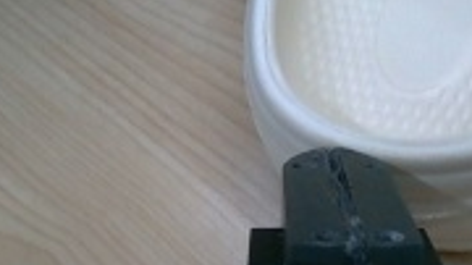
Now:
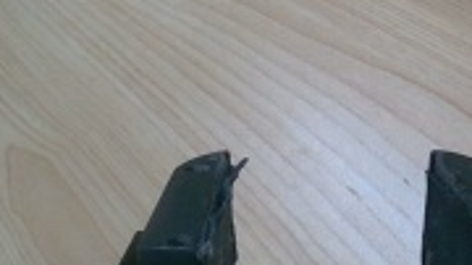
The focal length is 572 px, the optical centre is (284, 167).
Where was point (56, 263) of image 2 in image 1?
out of view
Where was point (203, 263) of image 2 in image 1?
on the gripper
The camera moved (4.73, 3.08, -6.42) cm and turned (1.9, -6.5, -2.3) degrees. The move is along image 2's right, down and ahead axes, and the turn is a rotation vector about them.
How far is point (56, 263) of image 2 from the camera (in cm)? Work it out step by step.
Same point in image 1: out of view, so can't triangulate
Depth by eye ≈ 20.6 cm
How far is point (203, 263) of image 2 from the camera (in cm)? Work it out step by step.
Same point in image 1: it moves with the camera, so can't triangulate
Depth by eye ≈ 7.3 cm
